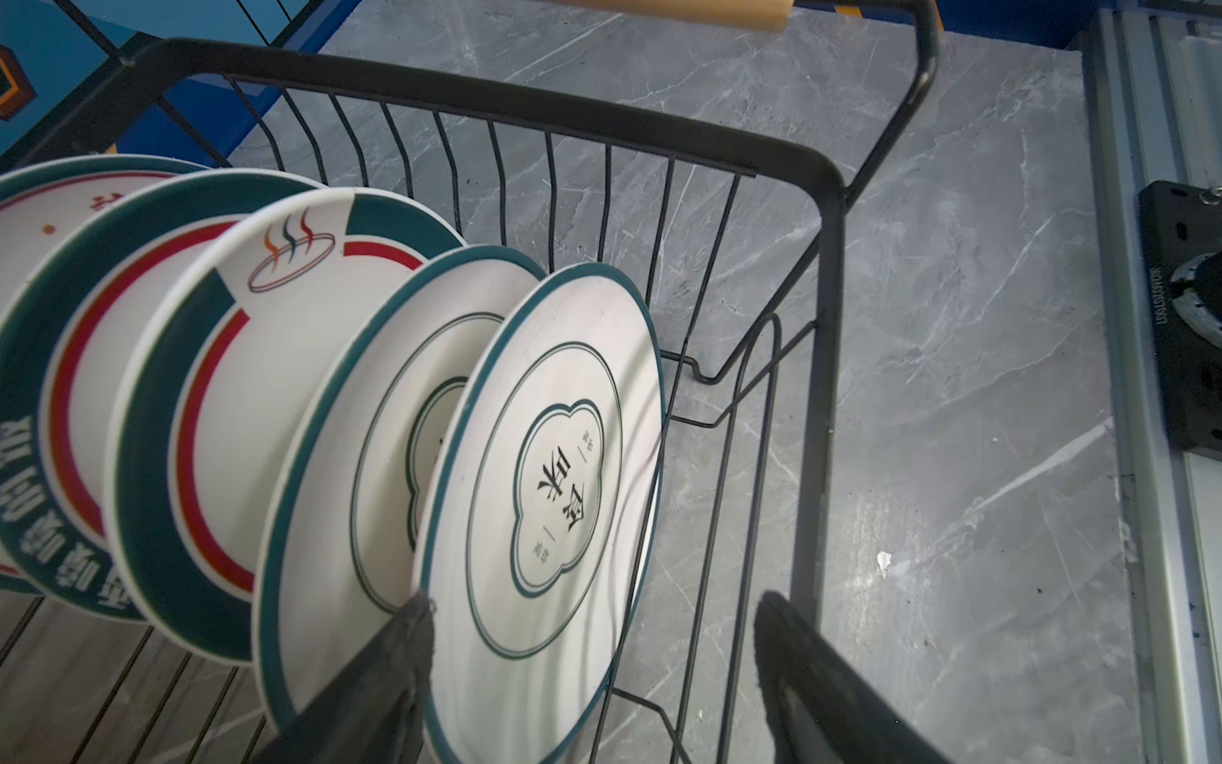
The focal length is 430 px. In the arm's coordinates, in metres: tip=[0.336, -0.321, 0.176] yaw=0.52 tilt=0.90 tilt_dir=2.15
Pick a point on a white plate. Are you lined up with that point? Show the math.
White plate: at (261, 316)
Where the gripper would land if lowered vertically: (610, 603)
Error right in the picture ≈ -0.113 m
Error up in the picture ≈ 0.086 m
Picture right, in the arm's axes = (cos(yaw), sin(yaw)) = (cos(0.52), sin(0.52)) = (0.868, 0.497)
Picture up, in the arm's axes = (-sin(yaw), cos(yaw)) = (-0.497, 0.868)
Move = error right × picture right + error up × picture up = -0.113 × (0.868, 0.497) + 0.086 × (-0.497, 0.868) = (-0.141, 0.018) m
Target = tip + move = (0.336, -0.321) + (-0.141, 0.018) = (0.195, -0.303) m
Distance to move = √((-0.141)² + 0.018²) = 0.142 m
Lined up (within 0.02 m)? 0.142 ≥ 0.02, so no
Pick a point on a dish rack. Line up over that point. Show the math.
Dish rack: at (621, 128)
Where the gripper would land if lowered vertically: (610, 603)
Error right in the picture ≈ 0.012 m
Error up in the picture ≈ 0.160 m
Picture right, in the arm's axes = (cos(yaw), sin(yaw)) = (cos(0.52), sin(0.52)) = (0.868, 0.497)
Picture up, in the arm's axes = (-sin(yaw), cos(yaw)) = (-0.497, 0.868)
Move = error right × picture right + error up × picture up = 0.012 × (0.868, 0.497) + 0.160 × (-0.497, 0.868) = (-0.069, 0.145) m
Target = tip + move = (0.336, -0.321) + (-0.069, 0.145) = (0.267, -0.176) m
Distance to move = √((-0.069)² + 0.145²) = 0.161 m
Lined up to begin with (within 0.02 m)? 0.161 ≥ 0.02, so no
